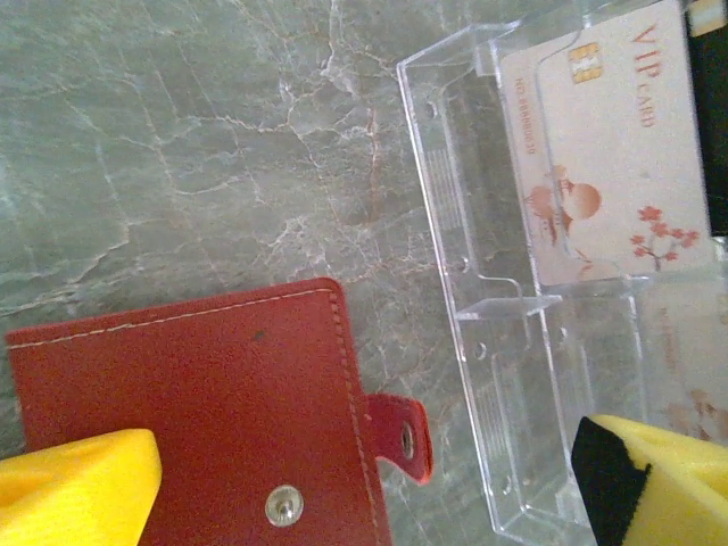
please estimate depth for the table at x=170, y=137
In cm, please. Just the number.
12.1

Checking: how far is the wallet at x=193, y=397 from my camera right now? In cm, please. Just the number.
9.8

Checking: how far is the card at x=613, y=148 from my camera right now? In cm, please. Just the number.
15.2

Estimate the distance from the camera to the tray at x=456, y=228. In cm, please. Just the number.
18.2

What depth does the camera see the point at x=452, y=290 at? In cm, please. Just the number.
18.0

